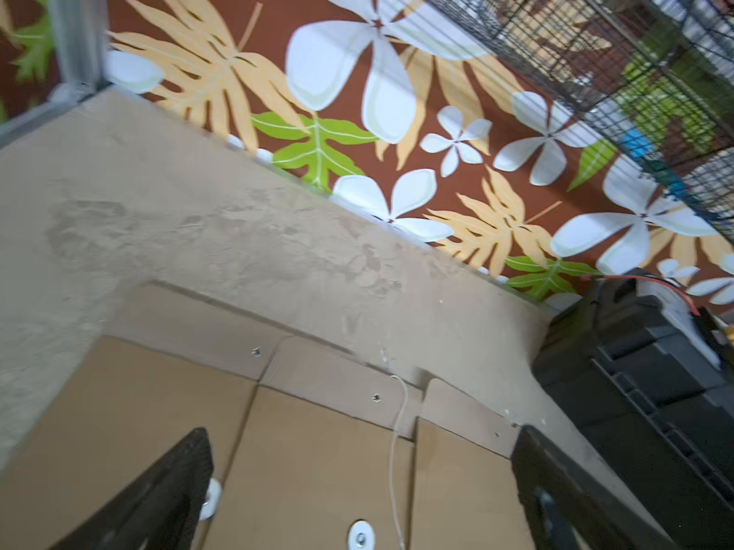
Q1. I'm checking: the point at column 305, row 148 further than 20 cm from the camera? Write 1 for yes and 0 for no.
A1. 1

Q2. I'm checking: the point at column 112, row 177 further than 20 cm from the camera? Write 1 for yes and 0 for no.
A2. 1

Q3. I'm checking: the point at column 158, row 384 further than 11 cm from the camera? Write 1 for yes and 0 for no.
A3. 1

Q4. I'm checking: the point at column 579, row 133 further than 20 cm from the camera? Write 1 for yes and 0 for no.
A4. 1

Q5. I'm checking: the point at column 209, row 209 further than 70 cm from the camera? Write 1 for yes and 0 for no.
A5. 0

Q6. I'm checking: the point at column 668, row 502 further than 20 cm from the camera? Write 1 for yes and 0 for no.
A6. 1

